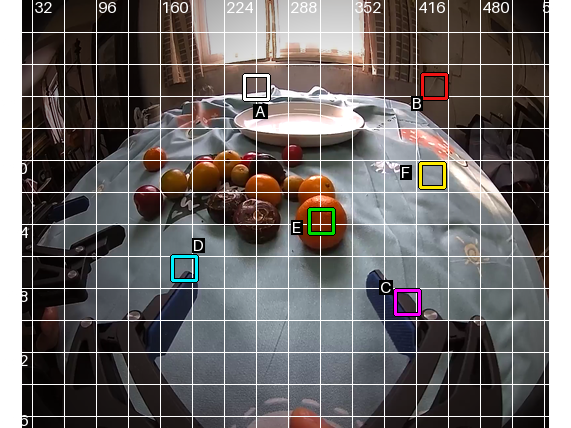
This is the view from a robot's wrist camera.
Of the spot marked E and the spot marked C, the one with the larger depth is the spot marked E.
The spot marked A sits 1083 mm from the camera.
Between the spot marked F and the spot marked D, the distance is 334 mm.
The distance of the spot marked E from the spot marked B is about 1307 mm.
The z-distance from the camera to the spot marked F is 235 mm.
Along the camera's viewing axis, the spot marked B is 761 mm out.
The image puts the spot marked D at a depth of 161 mm.
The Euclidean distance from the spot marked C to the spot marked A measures 1330 mm.
